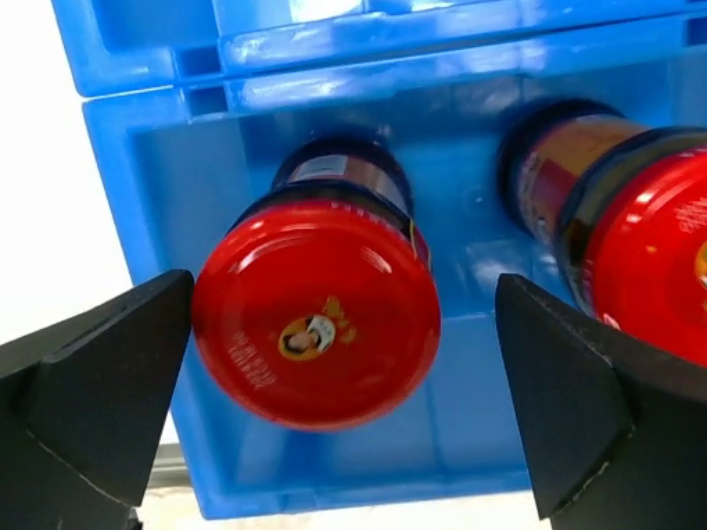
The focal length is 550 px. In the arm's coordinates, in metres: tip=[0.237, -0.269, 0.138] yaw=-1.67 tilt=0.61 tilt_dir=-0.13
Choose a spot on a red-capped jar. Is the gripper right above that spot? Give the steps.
Red-capped jar: at (318, 304)
Going straight down, the gripper lands at: (341, 284)
Error right in the image ≈ -0.005 m
Error up in the image ≈ 0.002 m
Image right, in the arm's axes = (cos(yaw), sin(yaw)) = (cos(-1.67), sin(-1.67)) = (-0.099, -0.995)
Image up, in the arm's axes = (-sin(yaw), cos(yaw)) = (0.995, -0.099)
Move = error right × image right + error up × image up = -0.005 × (-0.099, -0.995) + 0.002 × (0.995, -0.099) = (0.002, 0.005) m
Target = tip + move = (0.237, -0.269) + (0.002, 0.005) = (0.239, -0.264) m
Length of the move = √(0.002² + 0.005²) = 0.005 m
Lined up (within 0.02 m)? 0.005 < 0.02, so yes
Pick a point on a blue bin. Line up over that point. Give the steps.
Blue bin: at (187, 154)
Going straight down, the gripper lands at: (341, 284)
Error right in the image ≈ -0.057 m
Error up in the image ≈ 0.026 m
Image right, in the arm's axes = (cos(yaw), sin(yaw)) = (cos(-1.67), sin(-1.67)) = (-0.099, -0.995)
Image up, in the arm's axes = (-sin(yaw), cos(yaw)) = (0.995, -0.099)
Move = error right × image right + error up × image up = -0.057 × (-0.099, -0.995) + 0.026 × (0.995, -0.099) = (0.032, 0.054) m
Target = tip + move = (0.237, -0.269) + (0.032, 0.054) = (0.269, -0.215) m
Length of the move = √(0.032² + 0.054²) = 0.063 m
Already lined up (within 0.02 m)? 0.063 ≥ 0.02, so no
